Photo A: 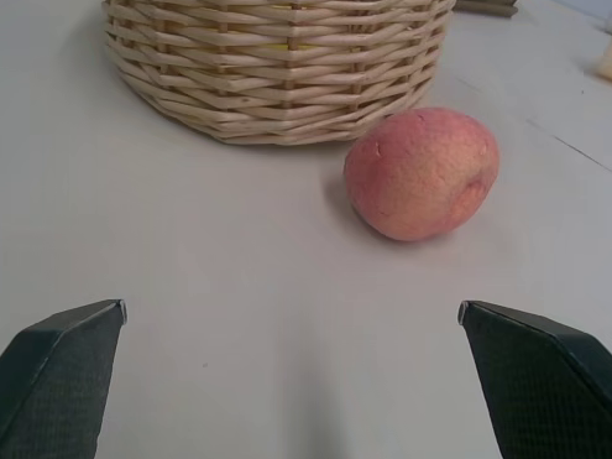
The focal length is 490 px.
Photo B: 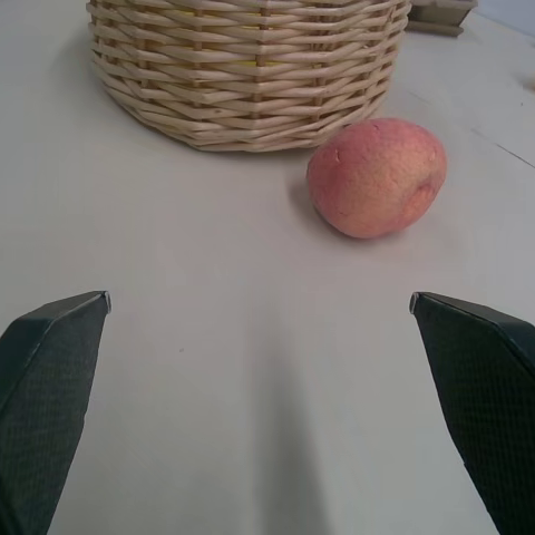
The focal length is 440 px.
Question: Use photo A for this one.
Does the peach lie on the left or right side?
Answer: Right

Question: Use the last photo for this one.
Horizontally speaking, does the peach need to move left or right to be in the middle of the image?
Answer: Left

